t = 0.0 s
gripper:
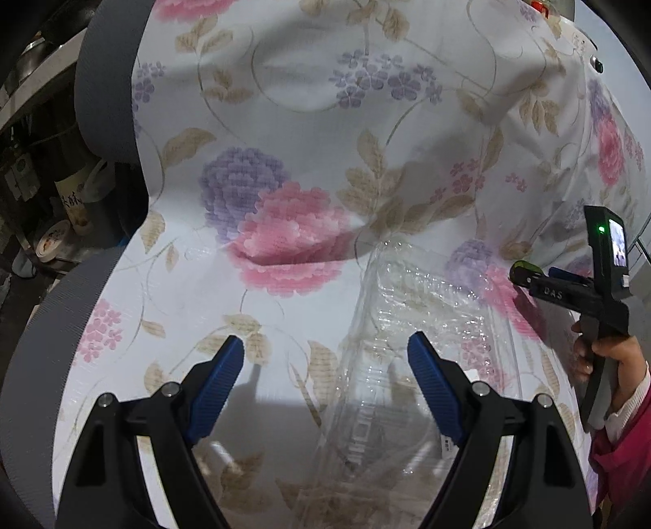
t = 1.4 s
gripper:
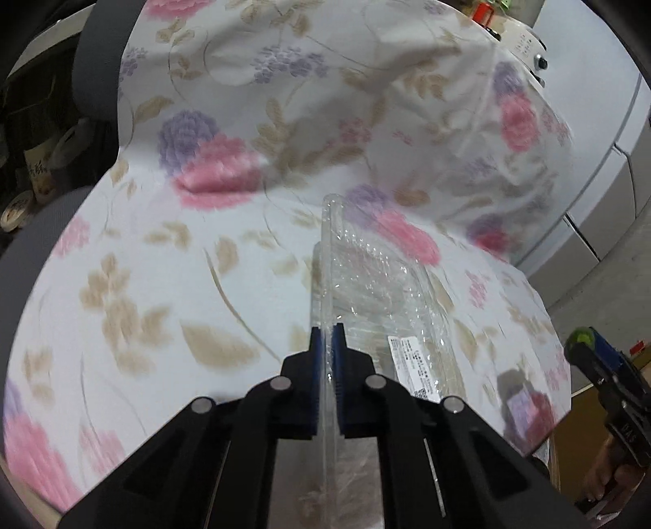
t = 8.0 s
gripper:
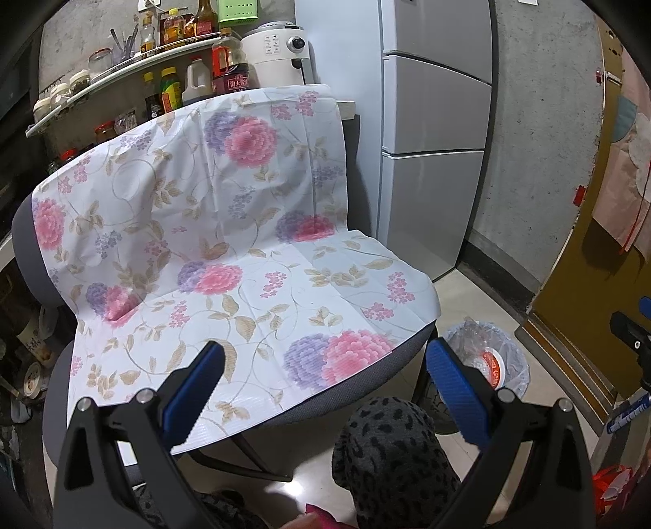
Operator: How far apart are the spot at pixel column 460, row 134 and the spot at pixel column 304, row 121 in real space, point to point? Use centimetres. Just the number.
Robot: 50.7
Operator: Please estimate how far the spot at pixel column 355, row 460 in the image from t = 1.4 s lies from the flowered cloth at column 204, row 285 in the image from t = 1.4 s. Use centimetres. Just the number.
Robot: 16.6
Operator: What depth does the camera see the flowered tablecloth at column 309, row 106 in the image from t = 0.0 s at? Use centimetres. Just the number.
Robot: 14.3
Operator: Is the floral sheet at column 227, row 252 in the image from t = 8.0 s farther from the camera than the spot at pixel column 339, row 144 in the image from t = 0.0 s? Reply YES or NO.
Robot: YES
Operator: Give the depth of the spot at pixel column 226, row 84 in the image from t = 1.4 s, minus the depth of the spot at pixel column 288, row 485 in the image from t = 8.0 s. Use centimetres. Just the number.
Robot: -33.2
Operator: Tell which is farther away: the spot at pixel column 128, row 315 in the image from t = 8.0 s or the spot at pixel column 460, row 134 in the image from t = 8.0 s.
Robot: spot at pixel column 460, row 134 in the image from t = 8.0 s
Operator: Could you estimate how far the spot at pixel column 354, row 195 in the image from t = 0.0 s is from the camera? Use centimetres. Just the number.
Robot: 18.5
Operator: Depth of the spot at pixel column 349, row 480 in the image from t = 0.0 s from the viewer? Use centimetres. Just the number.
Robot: 10.4
